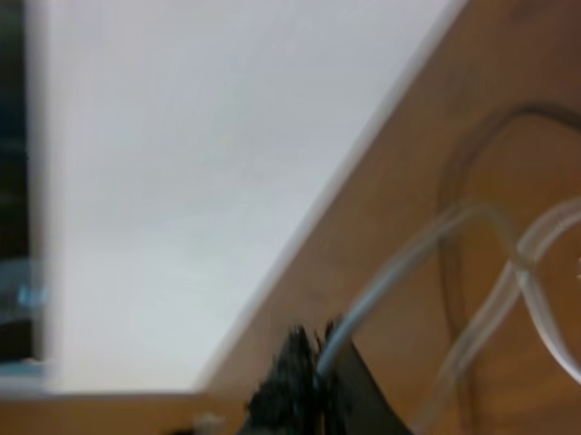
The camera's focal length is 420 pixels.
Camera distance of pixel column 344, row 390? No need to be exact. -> Maybe 7 centimetres.
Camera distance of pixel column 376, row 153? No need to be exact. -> Maybe 52 centimetres.
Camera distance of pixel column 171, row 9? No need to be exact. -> Maybe 39 centimetres.
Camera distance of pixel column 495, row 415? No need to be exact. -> Maybe 31 centimetres.
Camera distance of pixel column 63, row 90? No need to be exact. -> Maybe 44 centimetres.
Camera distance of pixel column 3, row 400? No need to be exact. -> Maybe 99 centimetres.
